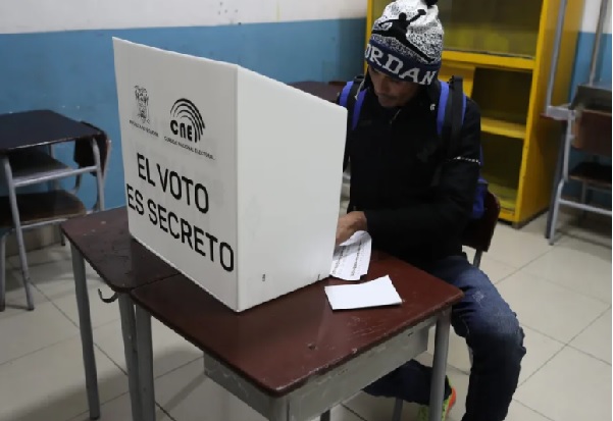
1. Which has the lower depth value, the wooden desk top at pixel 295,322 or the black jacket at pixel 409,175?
the wooden desk top
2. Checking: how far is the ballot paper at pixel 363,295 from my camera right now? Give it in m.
Looks like 2.16 m.
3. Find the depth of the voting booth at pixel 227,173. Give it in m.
It's 1.94 m away.
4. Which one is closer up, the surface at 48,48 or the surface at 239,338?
It looks like the surface at 239,338 is nearer.
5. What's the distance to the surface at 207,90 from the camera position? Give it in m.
Estimated at 1.94 m.
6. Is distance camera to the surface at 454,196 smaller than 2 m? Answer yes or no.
No.
